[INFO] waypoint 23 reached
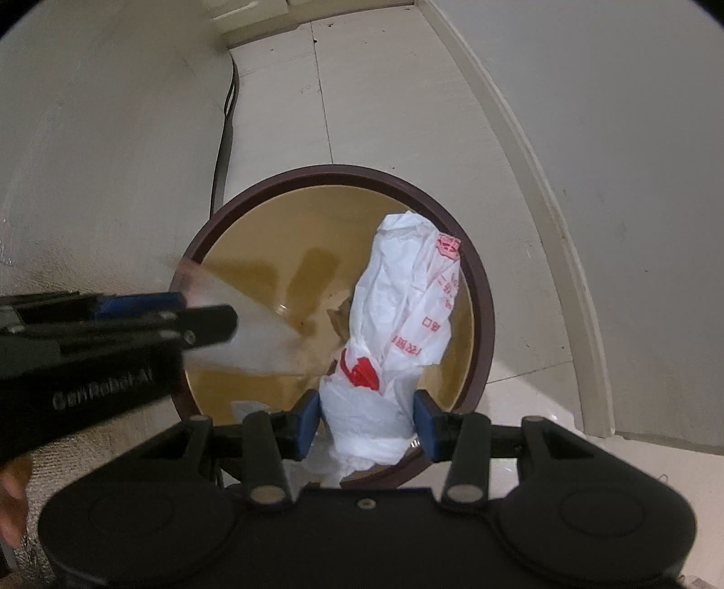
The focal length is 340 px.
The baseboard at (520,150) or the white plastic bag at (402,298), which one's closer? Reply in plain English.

The white plastic bag is closer to the camera.

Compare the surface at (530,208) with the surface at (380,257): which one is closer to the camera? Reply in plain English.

The surface at (380,257) is nearer.

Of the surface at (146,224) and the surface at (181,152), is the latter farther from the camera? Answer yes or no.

yes

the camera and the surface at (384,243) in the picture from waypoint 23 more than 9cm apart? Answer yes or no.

yes

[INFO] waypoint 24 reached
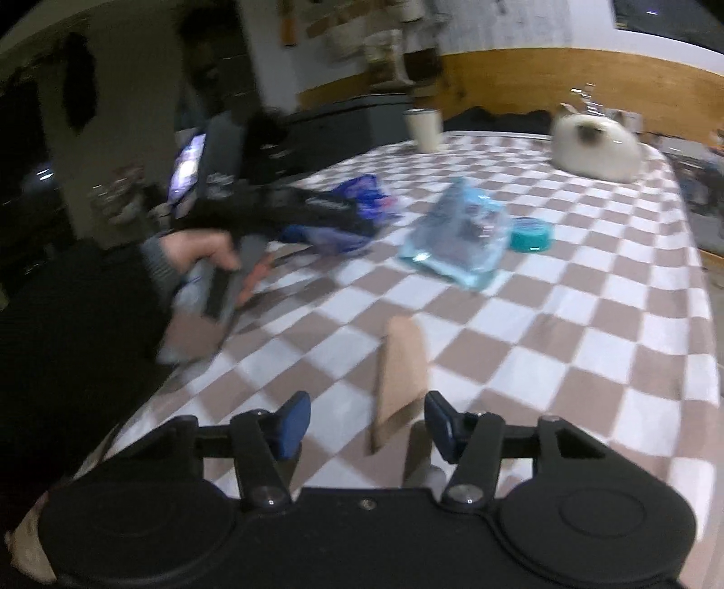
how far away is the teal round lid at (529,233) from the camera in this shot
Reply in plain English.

Approximately 27.2cm.

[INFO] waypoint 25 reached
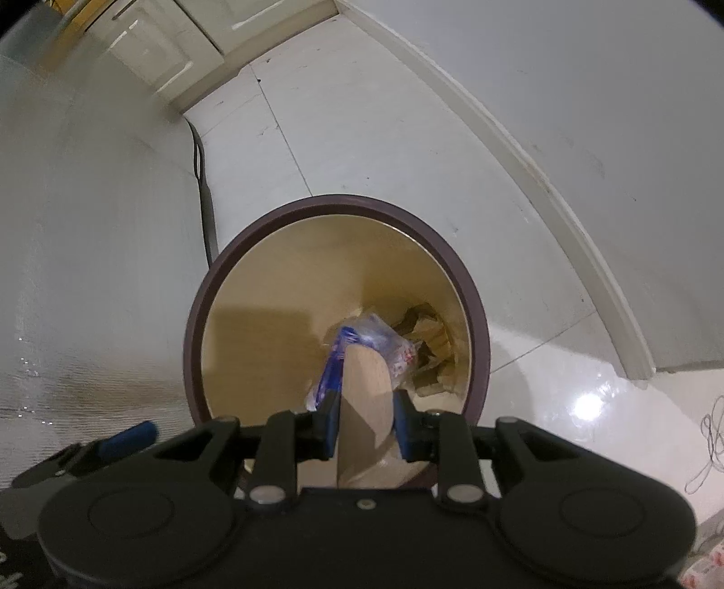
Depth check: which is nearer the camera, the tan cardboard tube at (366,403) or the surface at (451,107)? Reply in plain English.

The tan cardboard tube at (366,403) is closer to the camera.

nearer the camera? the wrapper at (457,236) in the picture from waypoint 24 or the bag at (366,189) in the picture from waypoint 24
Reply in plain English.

The wrapper is closer.

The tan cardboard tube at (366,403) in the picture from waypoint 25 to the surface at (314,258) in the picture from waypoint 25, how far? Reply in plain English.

Looks like 20.6cm.

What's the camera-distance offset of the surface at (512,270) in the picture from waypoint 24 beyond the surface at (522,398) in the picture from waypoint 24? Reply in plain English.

9.7cm, approximately.

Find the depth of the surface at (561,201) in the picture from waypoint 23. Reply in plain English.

Around 39.2cm.

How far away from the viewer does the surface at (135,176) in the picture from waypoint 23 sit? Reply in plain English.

Roughly 32.1cm from the viewpoint.

